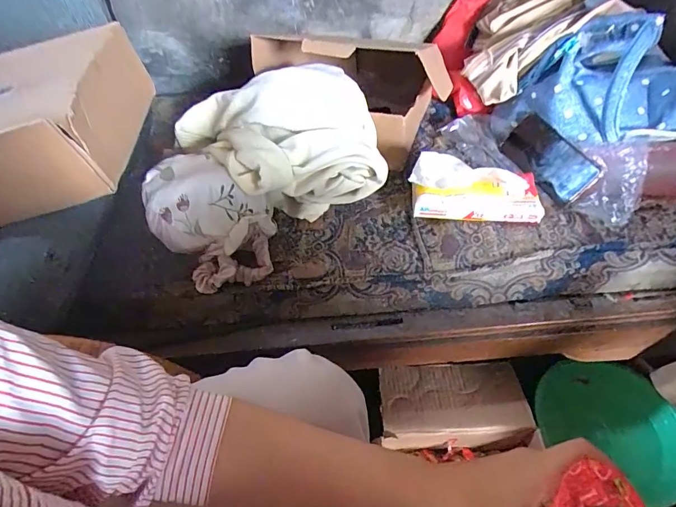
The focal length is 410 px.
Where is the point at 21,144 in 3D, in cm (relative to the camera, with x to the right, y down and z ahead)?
(-31.5, -10.8, 40.4)

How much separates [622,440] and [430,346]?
43.0 cm

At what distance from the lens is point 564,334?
56.7 cm

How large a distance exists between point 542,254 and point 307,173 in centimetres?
33.4

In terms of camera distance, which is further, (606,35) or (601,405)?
(601,405)

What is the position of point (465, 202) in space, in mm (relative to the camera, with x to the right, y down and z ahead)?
(180, -72, 577)

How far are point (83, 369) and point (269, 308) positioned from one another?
0.308 metres

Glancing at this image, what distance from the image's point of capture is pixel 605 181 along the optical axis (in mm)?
589

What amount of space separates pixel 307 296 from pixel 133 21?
2.168 feet

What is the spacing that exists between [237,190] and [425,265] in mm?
265

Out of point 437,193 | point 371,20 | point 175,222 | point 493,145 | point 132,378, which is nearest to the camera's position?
point 132,378

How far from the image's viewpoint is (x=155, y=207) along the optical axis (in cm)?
51.9

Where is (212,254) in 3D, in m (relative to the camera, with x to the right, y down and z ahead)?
(-0.161, 0.001, 0.525)

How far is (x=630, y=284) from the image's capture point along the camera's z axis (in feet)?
1.819

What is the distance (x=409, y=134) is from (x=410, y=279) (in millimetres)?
243

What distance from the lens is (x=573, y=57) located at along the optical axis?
2.057 ft

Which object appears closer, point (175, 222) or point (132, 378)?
point (132, 378)

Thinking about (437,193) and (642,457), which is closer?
(437,193)

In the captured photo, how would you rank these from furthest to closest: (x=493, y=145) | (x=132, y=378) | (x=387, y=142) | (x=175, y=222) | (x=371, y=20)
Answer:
1. (x=371, y=20)
2. (x=493, y=145)
3. (x=387, y=142)
4. (x=175, y=222)
5. (x=132, y=378)

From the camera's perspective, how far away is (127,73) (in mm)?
535

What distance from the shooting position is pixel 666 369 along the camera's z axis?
23.32 inches

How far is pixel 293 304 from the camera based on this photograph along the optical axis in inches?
21.64

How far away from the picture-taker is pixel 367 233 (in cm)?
59.3
